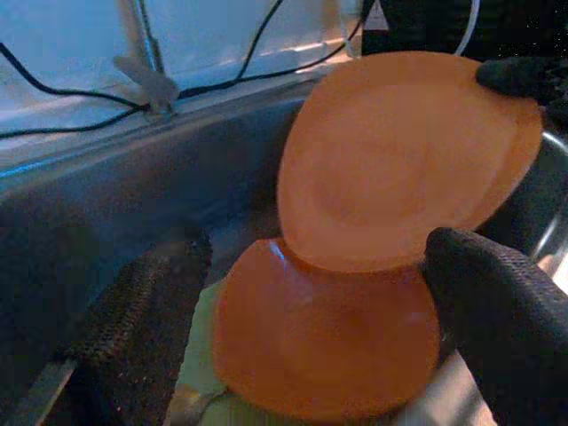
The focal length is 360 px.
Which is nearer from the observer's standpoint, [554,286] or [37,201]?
[554,286]

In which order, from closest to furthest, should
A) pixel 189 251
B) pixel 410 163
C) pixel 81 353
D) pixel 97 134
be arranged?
pixel 81 353 → pixel 189 251 → pixel 410 163 → pixel 97 134

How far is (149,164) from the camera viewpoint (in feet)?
1.336

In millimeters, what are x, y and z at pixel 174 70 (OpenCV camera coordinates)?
(-159, -201, 499)

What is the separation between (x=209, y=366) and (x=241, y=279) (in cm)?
8.2

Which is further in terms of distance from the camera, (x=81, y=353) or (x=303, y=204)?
(x=303, y=204)

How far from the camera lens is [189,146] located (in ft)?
1.439

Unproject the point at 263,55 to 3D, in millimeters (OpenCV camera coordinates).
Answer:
(-41, -262, 591)

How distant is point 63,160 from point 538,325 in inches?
15.88

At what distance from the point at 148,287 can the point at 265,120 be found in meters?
0.455

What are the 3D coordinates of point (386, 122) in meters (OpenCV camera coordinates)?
(0.096, -0.089, 0.347)

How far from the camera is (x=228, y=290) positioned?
1.103 ft

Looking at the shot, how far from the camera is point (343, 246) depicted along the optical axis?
0.307 m

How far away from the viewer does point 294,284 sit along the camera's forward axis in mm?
352

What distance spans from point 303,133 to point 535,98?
0.679 feet

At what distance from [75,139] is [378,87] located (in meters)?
0.330

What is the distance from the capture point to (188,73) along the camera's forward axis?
20.17 inches

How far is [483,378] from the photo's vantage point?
0.075 metres

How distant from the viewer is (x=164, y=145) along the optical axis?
41.5 cm

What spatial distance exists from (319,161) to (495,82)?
167mm

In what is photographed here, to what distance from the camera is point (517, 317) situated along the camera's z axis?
6.6 centimetres

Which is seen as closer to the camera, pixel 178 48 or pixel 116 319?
pixel 116 319

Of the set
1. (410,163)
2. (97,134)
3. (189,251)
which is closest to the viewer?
(189,251)
